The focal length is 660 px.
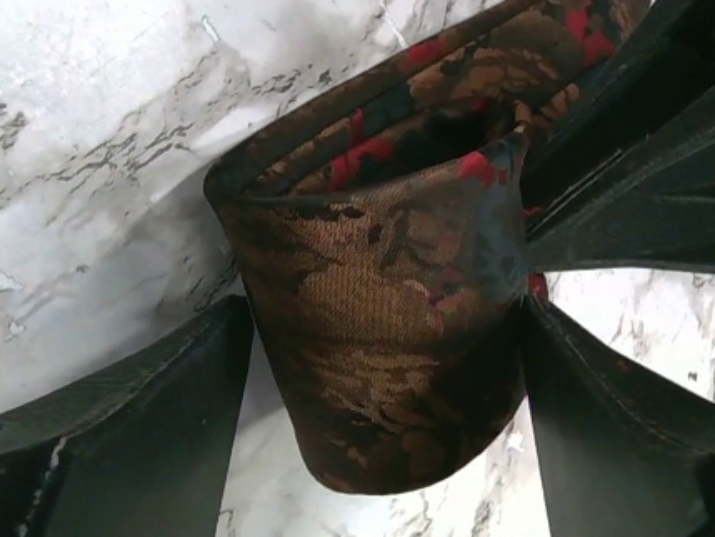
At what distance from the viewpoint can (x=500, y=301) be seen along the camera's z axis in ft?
0.436

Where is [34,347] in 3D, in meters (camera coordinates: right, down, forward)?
(-0.067, 0.016, 0.142)

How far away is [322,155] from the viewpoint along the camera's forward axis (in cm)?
16.9

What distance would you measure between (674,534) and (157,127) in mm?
135

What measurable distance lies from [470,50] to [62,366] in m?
0.146

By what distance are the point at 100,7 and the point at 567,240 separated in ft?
0.409

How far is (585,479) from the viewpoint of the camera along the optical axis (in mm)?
95

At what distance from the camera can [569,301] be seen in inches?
9.79

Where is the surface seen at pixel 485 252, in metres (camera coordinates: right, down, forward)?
(0.025, -0.003, 0.126)

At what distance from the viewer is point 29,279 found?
141 mm

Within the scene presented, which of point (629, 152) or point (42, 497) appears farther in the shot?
point (629, 152)

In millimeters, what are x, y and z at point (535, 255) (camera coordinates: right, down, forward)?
(47, -3, 169)

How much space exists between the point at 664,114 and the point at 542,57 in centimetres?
6.7

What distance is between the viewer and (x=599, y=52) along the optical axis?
0.770ft

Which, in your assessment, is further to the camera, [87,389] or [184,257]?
[184,257]

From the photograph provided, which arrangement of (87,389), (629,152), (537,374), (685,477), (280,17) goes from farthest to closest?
(280,17) > (629,152) > (537,374) > (87,389) > (685,477)

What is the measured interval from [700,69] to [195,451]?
148 millimetres

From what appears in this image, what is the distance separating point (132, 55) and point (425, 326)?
0.301ft

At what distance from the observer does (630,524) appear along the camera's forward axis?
0.075 metres

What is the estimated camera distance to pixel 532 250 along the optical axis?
0.550 ft

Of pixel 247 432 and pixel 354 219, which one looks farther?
pixel 247 432

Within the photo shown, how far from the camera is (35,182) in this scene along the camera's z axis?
141 millimetres

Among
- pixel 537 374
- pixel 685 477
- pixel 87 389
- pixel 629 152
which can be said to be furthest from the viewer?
pixel 629 152
